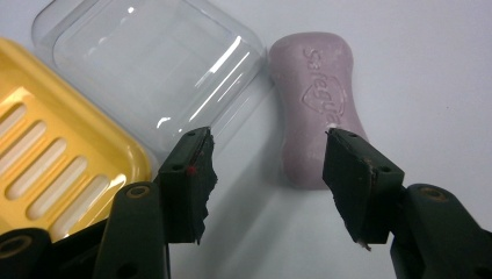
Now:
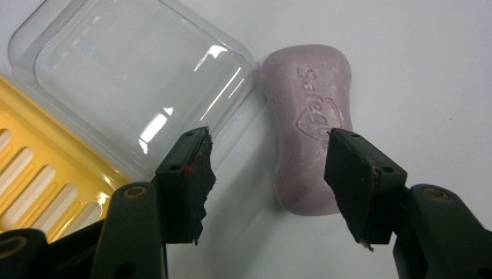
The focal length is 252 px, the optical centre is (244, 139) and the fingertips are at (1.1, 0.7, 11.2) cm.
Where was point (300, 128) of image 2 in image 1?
[306, 103]
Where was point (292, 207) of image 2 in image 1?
[297, 180]
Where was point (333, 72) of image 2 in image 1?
[337, 54]
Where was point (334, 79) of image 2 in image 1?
[338, 60]
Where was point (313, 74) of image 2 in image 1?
[318, 55]
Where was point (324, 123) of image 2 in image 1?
[328, 99]
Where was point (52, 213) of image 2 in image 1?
[61, 184]
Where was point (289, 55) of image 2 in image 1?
[296, 38]
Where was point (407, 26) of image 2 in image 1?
[406, 21]
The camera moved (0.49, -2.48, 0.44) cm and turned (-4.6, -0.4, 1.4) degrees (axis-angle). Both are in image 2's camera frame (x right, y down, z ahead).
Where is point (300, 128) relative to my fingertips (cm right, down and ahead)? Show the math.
In image 1: (306, 103)
Lens distortion: small
With the camera's turn undone = (306, 103) rotated by (4.6, 0.4, -1.4) degrees = (308, 80)
Disparity in y = 80 − 128 = -48 px
Pixels from centre = 80 − 139 = -59 px
Depth = (focal length × move down − pixels from centre × move ahead) / disparity = (252 × (-2.48) − (-59) × 0.44) / (-48) = (-624.96 − (-25.96)) / (-48) = -599 / (-48) = 12.5 cm
Right of the camera = (x − centre x) × depth / focal length = (300 − 244) × 12.5 / 252 = 2.8 cm
Down from the camera = (y − centre y) × depth / focal length = (128 − 139) × 12.5 / 252 = -0.5 cm
From the fingertips = (right, down, depth) − fingertips = (2.8, -0.5, 12.5) − (1.1, 0.7, 11.2) = (1.7, -1.2, 1.3) cm
Is that point where the fingertips would close? no
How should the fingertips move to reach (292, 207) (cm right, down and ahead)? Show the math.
In image 1: (297, 180)
Lens distortion: small
With the camera's turn undone = (297, 180) rotated by (4.6, 0.4, -1.4) degrees = (299, 158)
Disparity in y = 158 − 207 = -49 px
Pixels from centre = 158 − 139 = 19 px
Depth = (focal length × move down − pixels from centre × move ahead) / disparity = (252 × (-2.48) − 19 × 0.44) / (-49) = (-624.96 − 8.36) / (-49) = -633.32 / (-49) = 12.9 cm
Right of the camera = (x − centre x) × depth / focal length = (292 − 244) × 12.9 / 252 = 2.5 cm
Down from the camera = (y − centre y) × depth / focal length = (207 − 139) × 12.9 / 252 = 3.5 cm
From the fingertips = (right, down, depth) − fingertips = (2.5, 3.5, 12.9) − (1.1, 0.7, 11.2) = (1.4, 2.8, 1.7) cm
Is that point where the fingertips would close? no
